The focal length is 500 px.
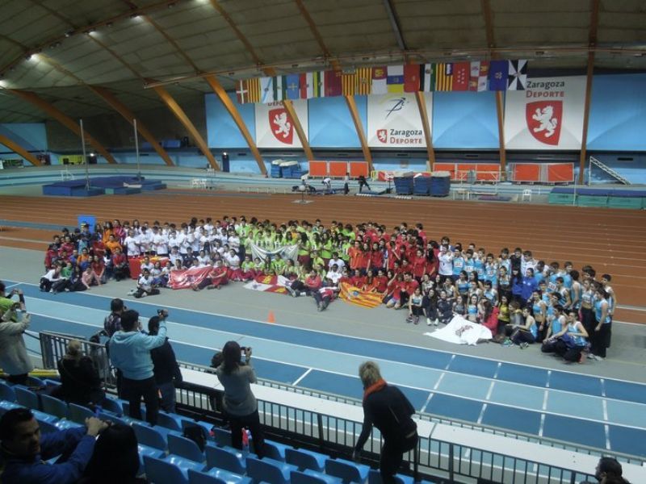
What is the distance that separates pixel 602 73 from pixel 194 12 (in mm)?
22758

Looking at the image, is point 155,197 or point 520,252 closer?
point 520,252

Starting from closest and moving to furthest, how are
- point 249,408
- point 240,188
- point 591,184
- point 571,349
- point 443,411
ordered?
point 249,408, point 443,411, point 571,349, point 591,184, point 240,188

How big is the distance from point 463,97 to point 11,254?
26554mm

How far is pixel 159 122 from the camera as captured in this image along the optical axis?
45438 millimetres

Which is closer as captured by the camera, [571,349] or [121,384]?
[121,384]

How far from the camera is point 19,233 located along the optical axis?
22.2 m

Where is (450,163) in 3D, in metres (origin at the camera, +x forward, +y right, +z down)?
(34.03, 8.60, -5.32)

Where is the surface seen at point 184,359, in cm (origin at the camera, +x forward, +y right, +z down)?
(914, -252, 213)

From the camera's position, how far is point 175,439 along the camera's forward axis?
4.60 meters

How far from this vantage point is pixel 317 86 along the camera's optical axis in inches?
1096

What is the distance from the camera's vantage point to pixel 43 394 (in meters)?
5.36

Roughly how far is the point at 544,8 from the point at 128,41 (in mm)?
22367

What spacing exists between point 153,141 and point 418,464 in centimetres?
4306

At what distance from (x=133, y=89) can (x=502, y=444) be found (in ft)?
130

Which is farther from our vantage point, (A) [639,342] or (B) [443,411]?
(A) [639,342]

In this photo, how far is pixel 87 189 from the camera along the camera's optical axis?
116 feet

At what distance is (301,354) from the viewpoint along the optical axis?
9.32 m

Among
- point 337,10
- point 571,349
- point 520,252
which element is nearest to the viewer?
point 571,349

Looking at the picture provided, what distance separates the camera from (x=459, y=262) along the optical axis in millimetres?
11891

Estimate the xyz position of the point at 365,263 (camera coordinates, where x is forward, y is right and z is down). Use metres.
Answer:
(12.91, 1.09, 0.55)

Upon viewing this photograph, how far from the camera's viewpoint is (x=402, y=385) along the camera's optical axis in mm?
8000

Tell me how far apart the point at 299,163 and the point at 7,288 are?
90.5ft
